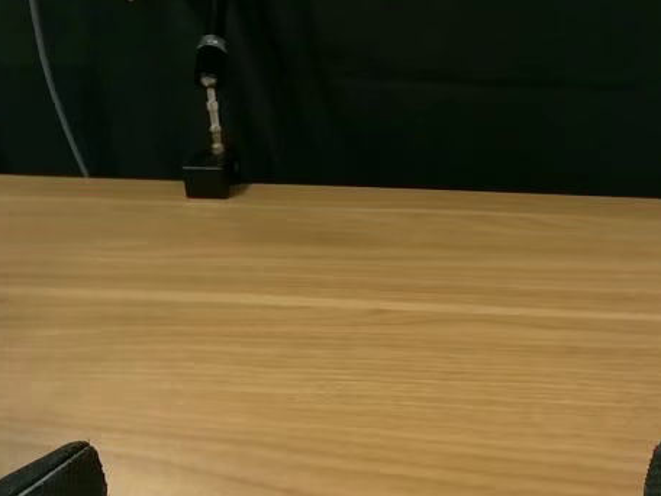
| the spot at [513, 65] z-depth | 62.6 centimeters. |
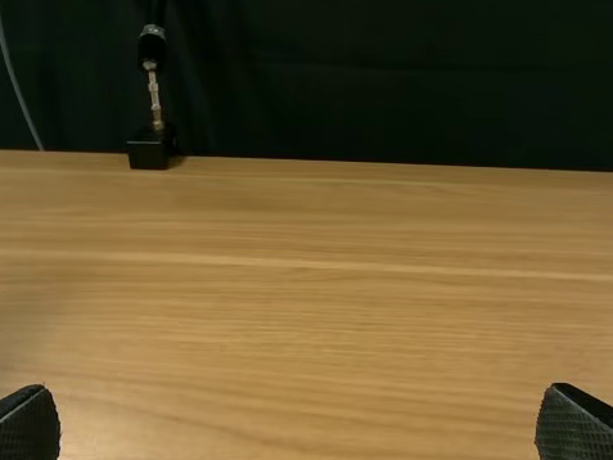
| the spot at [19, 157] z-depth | 62.4 centimeters. |
